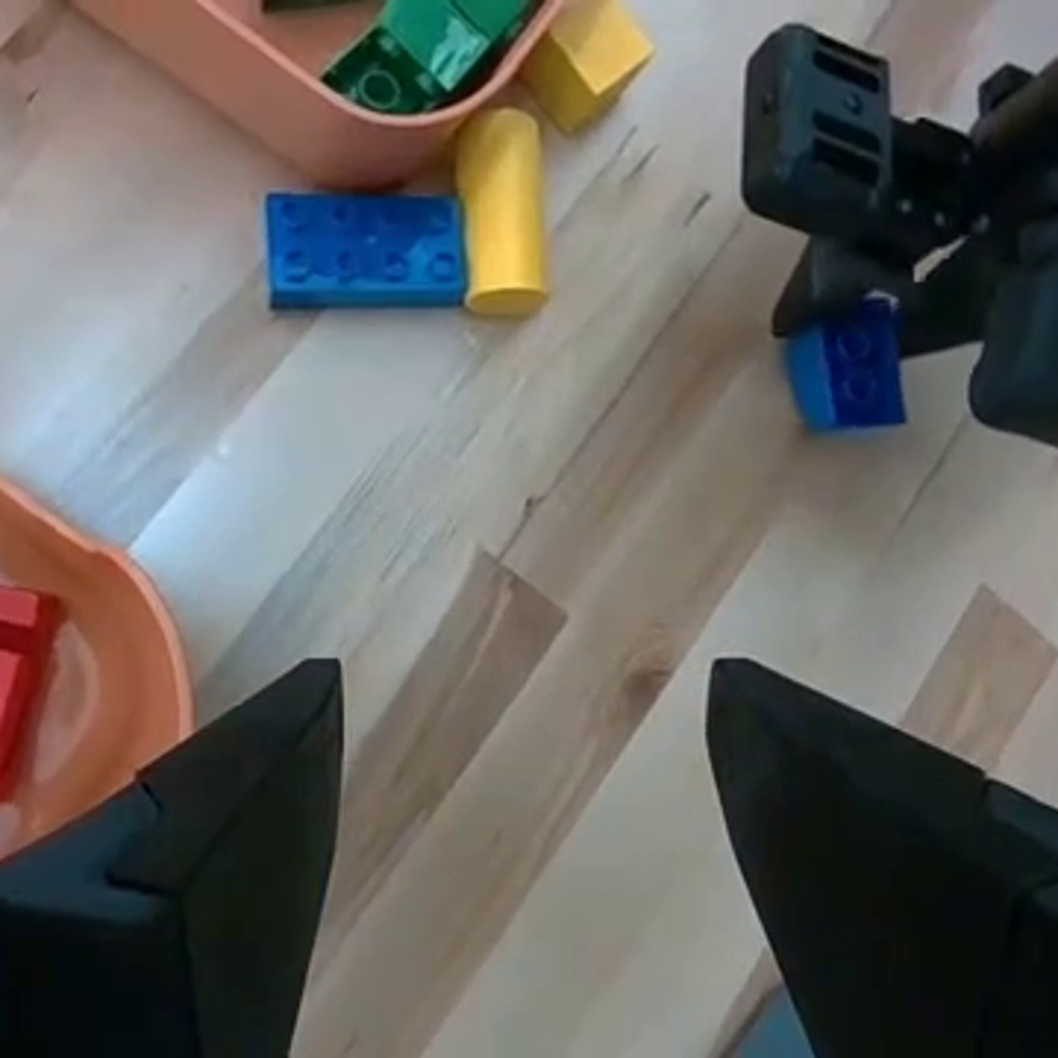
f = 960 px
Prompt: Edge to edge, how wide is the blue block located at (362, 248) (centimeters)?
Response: roughly 3.5 cm

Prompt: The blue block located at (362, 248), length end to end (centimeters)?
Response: I'd guess 6.2 cm.

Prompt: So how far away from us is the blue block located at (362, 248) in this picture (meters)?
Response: It's roughly 0.305 m from the lens.

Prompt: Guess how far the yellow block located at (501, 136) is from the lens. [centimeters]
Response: About 31.1 cm from the camera.

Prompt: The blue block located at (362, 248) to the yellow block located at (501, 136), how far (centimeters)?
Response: Roughly 5.9 cm in a straight line.

